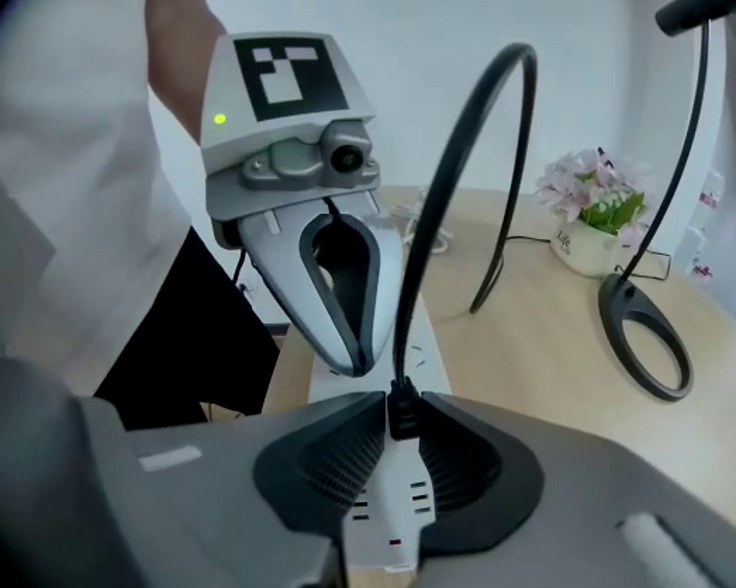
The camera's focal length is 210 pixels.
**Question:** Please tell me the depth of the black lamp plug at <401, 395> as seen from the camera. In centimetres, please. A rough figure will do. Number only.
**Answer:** 11

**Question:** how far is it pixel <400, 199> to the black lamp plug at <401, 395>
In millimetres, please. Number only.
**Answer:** 542

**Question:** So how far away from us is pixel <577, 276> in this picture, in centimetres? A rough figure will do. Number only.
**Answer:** 24

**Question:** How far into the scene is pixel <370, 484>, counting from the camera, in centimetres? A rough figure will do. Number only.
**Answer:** 9

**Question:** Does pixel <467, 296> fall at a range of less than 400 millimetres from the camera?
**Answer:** yes

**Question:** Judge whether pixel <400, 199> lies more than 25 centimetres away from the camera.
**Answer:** yes

